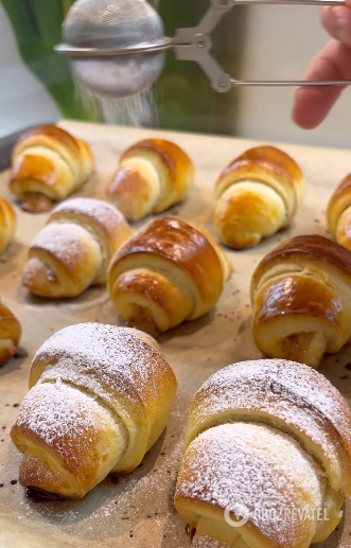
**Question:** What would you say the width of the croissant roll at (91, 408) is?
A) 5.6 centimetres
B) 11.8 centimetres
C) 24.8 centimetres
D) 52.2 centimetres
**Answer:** A)

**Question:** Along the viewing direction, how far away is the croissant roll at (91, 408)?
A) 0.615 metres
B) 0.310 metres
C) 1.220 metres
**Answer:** B)

